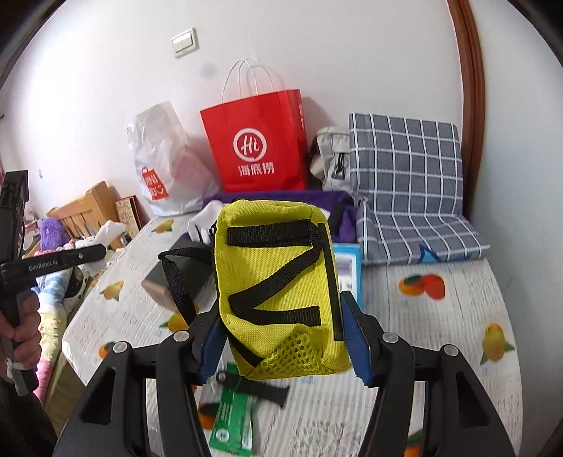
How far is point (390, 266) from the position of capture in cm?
32.5

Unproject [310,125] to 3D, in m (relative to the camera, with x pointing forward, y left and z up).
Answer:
(0.545, -0.078, 0.284)

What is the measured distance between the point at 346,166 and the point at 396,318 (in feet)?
1.120

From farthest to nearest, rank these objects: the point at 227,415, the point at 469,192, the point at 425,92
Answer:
the point at 469,192 → the point at 425,92 → the point at 227,415

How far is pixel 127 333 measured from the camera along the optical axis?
0.289m

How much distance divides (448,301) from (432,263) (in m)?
0.081

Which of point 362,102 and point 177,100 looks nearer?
point 362,102

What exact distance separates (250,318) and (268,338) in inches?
0.62

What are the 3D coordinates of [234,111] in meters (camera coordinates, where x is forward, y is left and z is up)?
(0.447, 0.111, 0.274)

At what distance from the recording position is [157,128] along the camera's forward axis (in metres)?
0.430

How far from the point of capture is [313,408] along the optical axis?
0.591 ft

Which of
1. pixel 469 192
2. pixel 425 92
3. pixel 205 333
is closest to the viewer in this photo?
pixel 205 333

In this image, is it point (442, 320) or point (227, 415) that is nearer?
point (227, 415)

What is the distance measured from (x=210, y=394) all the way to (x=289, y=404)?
3.97 inches

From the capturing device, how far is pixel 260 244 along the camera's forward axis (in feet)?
0.405

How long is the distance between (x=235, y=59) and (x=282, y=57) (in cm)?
13.1

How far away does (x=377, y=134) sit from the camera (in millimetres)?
380

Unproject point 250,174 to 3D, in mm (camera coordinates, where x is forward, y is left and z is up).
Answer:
(541, 79, 138)

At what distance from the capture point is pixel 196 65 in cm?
48.0

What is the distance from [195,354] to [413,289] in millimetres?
319

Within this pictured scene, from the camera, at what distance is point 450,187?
0.360 metres

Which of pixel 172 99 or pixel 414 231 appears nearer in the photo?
pixel 414 231

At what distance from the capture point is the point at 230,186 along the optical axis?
1.909 feet
